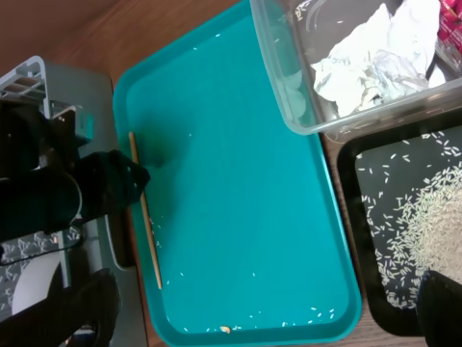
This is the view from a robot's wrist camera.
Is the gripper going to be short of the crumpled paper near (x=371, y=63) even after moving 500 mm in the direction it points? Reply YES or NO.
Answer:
NO
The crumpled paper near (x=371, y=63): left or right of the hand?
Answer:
right
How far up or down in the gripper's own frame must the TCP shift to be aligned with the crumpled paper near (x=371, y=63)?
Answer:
up 43 mm
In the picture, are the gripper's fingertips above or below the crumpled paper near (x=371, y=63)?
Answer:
below
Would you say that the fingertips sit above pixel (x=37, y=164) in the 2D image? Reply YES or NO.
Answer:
NO
